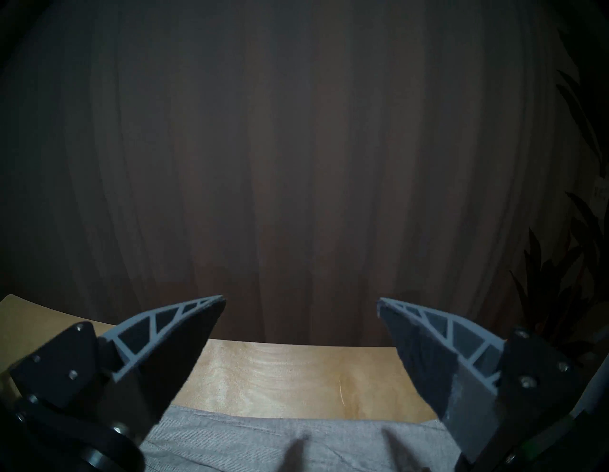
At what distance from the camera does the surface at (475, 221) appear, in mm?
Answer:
approximately 767 millimeters
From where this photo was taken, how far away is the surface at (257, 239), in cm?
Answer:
approximately 84.7 centimeters
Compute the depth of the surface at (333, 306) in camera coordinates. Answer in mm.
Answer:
approximately 954 millimeters
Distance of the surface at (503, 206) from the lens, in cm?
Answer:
approximately 73.7 centimeters
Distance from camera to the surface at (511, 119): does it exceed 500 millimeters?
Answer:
yes
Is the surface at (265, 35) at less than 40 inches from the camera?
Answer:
yes
